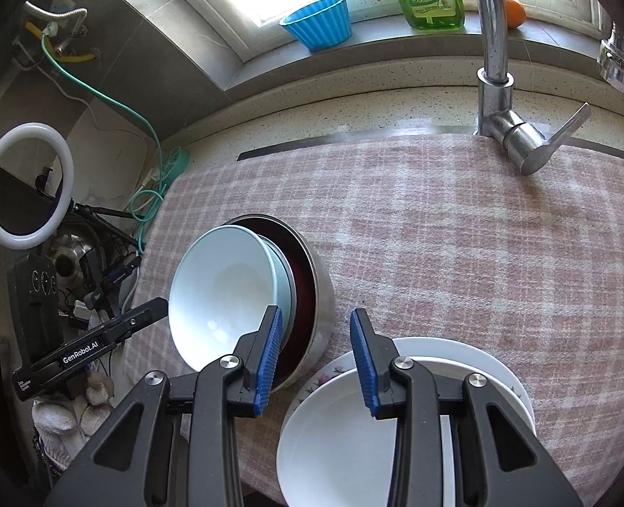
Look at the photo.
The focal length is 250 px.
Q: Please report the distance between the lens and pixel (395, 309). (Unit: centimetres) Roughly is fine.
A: Approximately 19 cm.
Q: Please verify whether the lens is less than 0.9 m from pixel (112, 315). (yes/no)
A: Yes.
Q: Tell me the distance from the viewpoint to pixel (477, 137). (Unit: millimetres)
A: Pixel (477, 137) sits about 201 mm away.
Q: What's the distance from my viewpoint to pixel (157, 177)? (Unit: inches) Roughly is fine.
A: It's roughly 20 in from the lens.
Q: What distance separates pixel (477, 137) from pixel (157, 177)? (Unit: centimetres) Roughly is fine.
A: Straight line: 64 cm.
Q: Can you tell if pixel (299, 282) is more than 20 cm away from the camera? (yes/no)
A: No.
